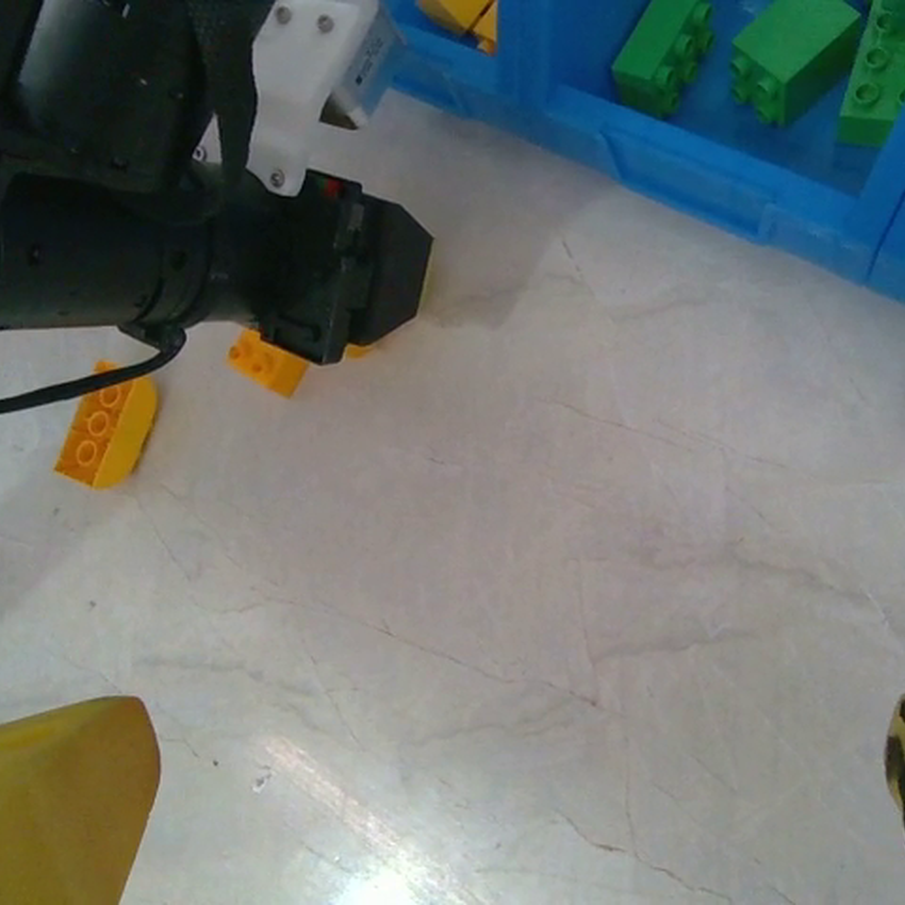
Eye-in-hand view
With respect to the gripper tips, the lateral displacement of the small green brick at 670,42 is 6.6 cm to the right.
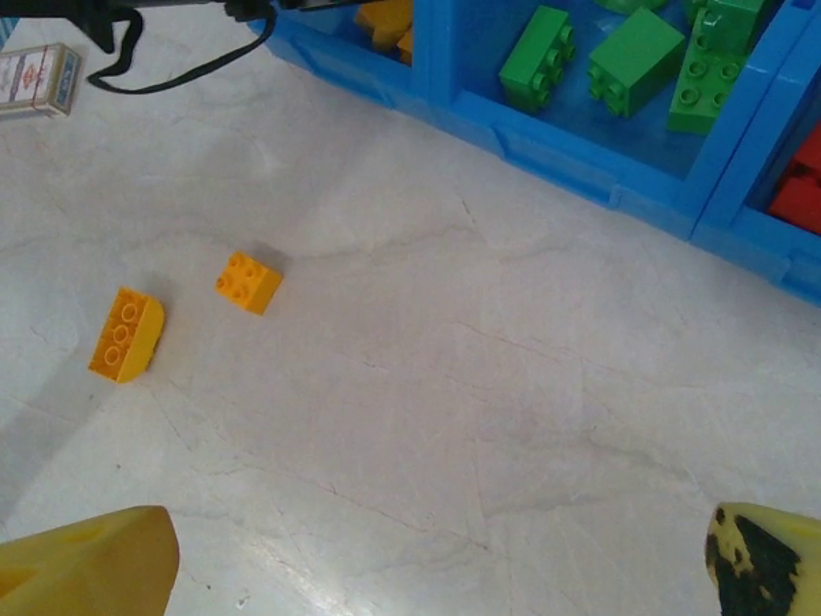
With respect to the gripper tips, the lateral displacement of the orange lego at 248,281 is 12.3 cm to the left.
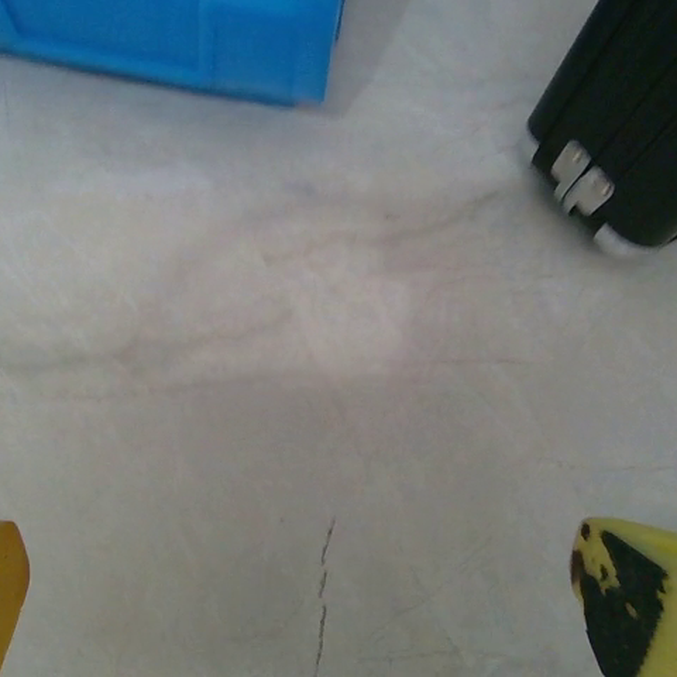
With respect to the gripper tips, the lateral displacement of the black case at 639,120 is 9.8 cm to the right.
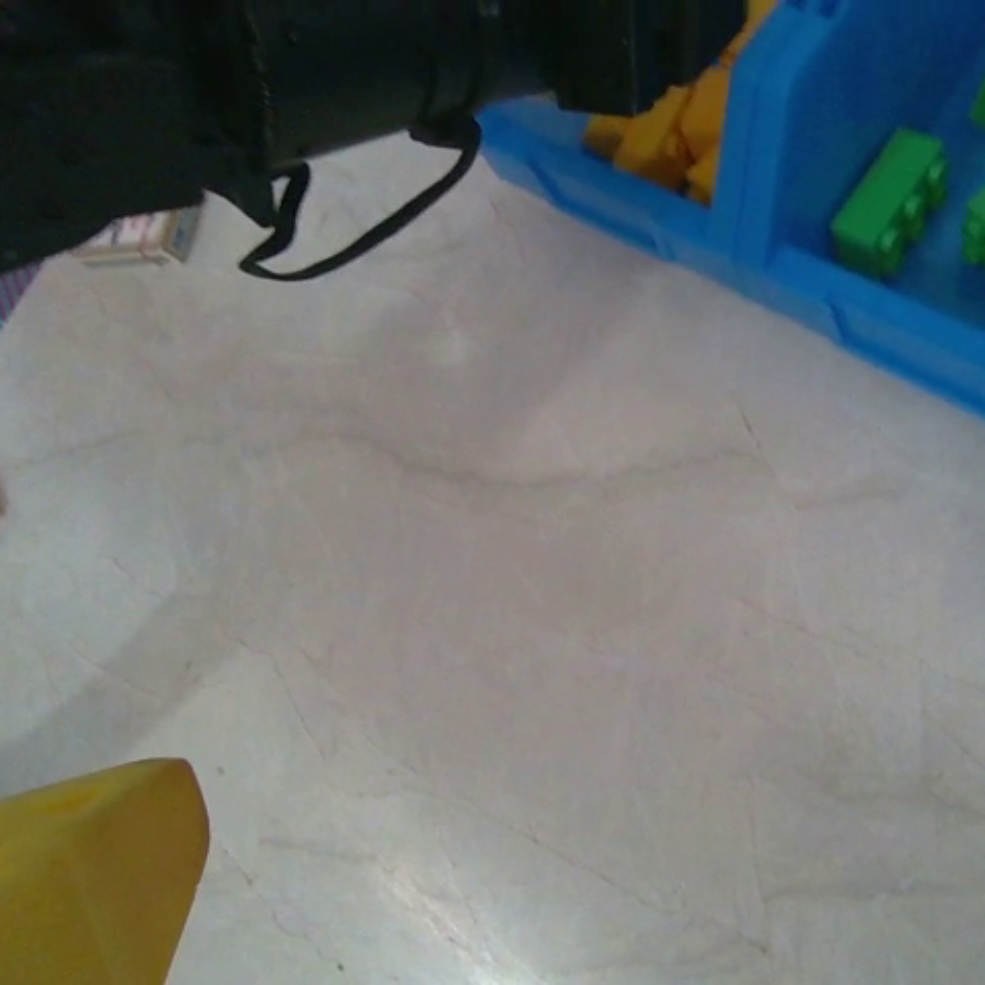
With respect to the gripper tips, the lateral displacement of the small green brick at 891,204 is 11.3 cm to the right.
